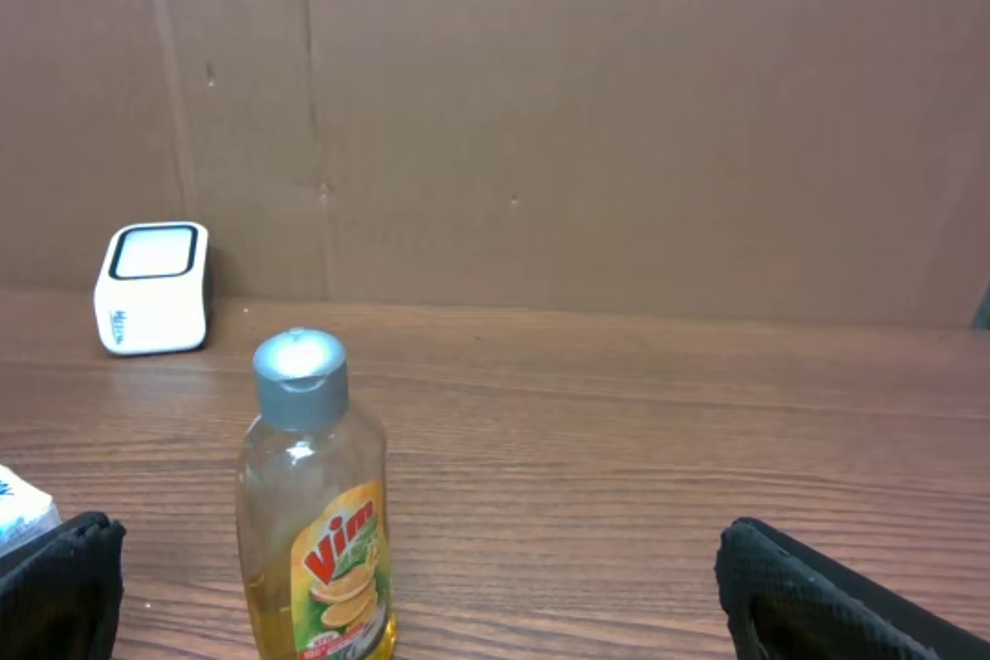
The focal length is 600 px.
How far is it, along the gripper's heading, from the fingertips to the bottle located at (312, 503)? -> About 90 mm.
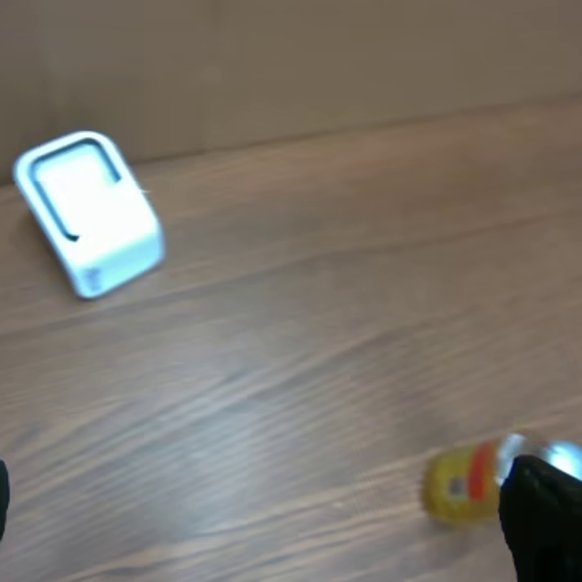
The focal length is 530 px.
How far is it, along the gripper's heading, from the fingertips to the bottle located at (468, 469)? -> About 231 mm.
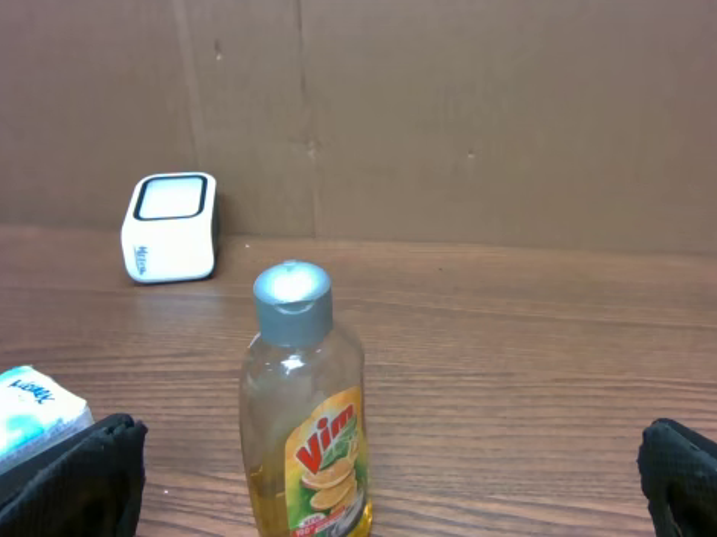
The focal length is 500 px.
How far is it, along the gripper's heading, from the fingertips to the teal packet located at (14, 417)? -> About 82 mm.
